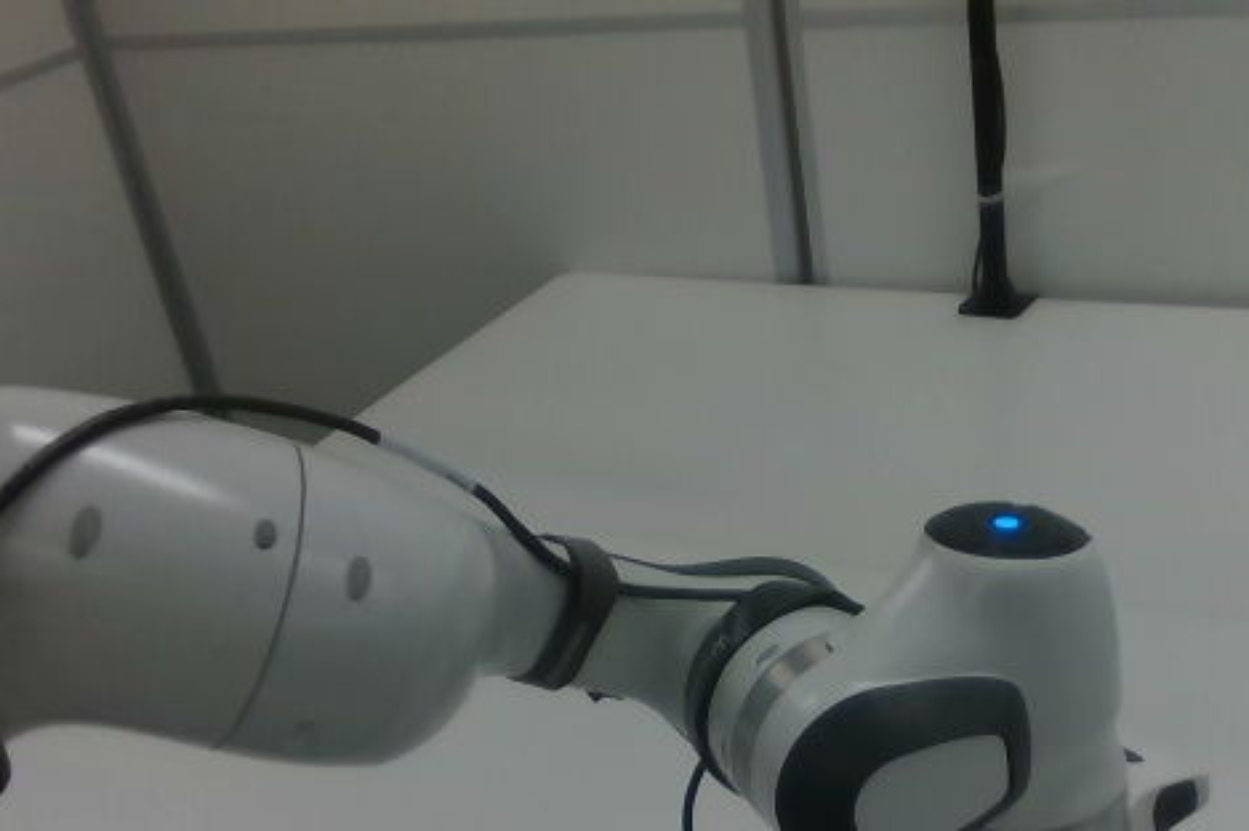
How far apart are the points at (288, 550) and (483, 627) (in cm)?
8.2
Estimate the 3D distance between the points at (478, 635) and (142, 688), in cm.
11.4
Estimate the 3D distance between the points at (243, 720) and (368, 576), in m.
0.062
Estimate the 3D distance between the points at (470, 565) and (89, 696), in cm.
12.9
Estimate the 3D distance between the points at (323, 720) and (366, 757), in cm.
3.1
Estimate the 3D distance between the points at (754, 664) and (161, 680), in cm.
25.4
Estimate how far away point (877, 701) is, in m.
0.640
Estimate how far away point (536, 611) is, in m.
0.675
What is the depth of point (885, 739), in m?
0.634
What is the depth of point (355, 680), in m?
0.528
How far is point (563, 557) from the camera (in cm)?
68.0
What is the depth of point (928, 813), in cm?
65.2
